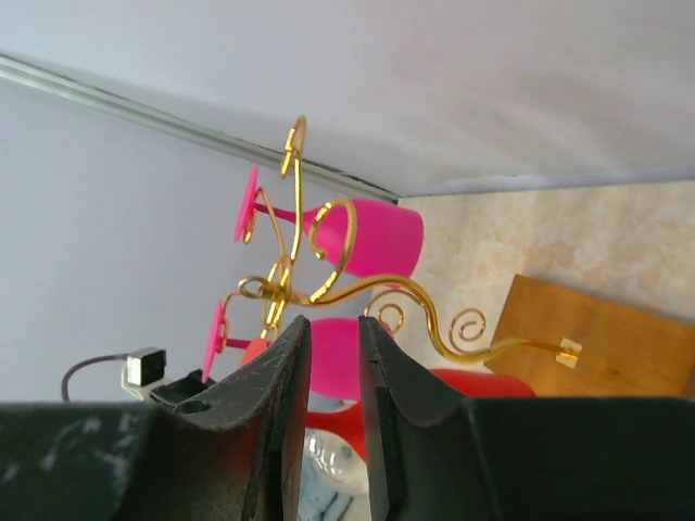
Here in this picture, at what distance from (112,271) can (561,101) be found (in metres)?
0.777

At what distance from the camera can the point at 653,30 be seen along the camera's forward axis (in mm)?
242

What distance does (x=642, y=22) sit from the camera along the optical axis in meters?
0.238

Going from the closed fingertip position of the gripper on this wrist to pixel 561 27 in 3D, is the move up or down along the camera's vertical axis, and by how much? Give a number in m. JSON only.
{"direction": "up", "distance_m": 0.168}

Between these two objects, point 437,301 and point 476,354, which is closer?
point 476,354

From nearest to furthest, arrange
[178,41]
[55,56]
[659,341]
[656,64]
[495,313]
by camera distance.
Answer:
[656,64] → [659,341] → [178,41] → [495,313] → [55,56]

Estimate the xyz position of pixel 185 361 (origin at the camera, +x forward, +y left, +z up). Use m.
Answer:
(0.861, 0.330, -0.199)

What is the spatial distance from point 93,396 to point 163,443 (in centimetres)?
93.5

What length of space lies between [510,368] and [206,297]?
0.604 meters

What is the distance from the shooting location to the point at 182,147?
80.7 cm

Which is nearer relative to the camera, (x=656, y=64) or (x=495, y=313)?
(x=656, y=64)

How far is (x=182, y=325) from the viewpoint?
85.0cm

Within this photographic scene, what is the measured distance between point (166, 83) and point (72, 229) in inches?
13.70

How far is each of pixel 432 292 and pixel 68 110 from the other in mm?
704

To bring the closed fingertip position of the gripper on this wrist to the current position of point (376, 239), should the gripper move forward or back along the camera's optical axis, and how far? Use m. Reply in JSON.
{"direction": "forward", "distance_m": 0.242}

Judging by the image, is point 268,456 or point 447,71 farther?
point 447,71

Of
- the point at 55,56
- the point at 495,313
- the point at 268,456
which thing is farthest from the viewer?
the point at 55,56

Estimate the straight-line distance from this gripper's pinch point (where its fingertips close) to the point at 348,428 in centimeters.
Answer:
10.3

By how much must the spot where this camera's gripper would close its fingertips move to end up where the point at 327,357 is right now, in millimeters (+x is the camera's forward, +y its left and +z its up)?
(243, 15, -66)

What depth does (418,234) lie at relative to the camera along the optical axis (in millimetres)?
405

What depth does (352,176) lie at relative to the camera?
902 mm

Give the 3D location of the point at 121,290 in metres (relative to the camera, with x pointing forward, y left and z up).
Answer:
(0.803, 0.430, -0.050)

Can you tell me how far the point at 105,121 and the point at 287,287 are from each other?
657mm

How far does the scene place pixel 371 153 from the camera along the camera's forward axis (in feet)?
2.242

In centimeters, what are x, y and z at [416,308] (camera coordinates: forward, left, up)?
(73.4, -11.9, -7.7)

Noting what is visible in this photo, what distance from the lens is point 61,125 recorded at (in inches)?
28.98

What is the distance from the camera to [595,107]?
1.136 feet
